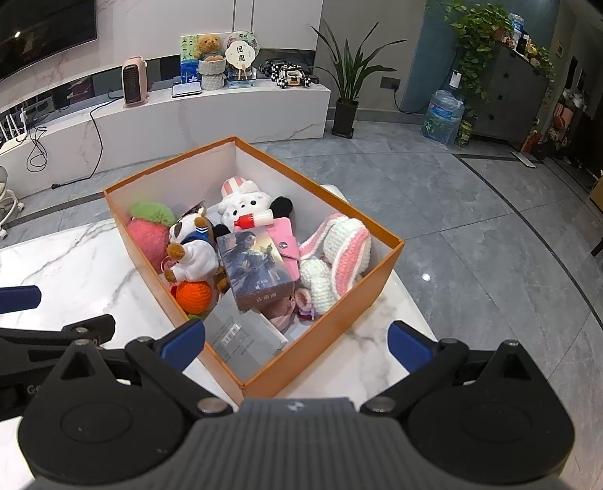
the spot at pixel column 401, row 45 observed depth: 5.1 ft
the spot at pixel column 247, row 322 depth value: 0.9 ft
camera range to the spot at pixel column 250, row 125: 4.6 ft
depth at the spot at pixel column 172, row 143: 4.2 ft
